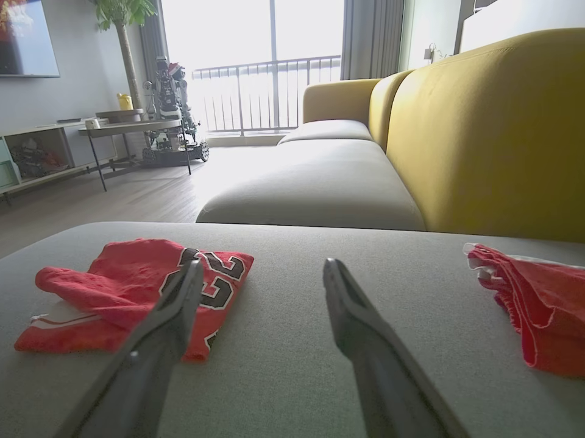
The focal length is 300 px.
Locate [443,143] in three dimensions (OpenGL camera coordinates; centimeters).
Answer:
(32.1, 16.1, -68.8)

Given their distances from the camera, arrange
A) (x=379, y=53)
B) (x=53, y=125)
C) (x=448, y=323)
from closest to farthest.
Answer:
(x=448, y=323), (x=53, y=125), (x=379, y=53)

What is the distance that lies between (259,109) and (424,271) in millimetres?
3892

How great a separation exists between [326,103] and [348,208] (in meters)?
2.255

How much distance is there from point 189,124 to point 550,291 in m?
3.143

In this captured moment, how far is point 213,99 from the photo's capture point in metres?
3.962

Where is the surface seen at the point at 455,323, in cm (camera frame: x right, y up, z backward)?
(15.3, -10.0, -30.5)

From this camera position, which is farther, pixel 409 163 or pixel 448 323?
pixel 409 163

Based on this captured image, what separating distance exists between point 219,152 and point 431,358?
3.512 m

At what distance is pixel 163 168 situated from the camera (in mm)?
2849

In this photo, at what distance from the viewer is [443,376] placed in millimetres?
253

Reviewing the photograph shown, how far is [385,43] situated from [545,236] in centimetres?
333.4

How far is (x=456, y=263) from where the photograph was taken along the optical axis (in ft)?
1.341

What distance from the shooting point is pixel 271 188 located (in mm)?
819

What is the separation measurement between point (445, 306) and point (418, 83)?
36.24 inches

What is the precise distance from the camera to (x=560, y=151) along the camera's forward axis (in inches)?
21.36

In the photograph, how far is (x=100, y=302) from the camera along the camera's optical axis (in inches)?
11.50

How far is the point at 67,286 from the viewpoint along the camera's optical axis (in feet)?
0.991

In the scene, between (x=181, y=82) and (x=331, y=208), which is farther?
(x=181, y=82)

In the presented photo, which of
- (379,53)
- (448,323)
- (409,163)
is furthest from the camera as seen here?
(379,53)

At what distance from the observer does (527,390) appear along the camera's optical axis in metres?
0.239

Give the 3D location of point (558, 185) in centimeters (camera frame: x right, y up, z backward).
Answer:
(45.6, 5.7, -56.0)

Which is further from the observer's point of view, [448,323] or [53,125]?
[53,125]
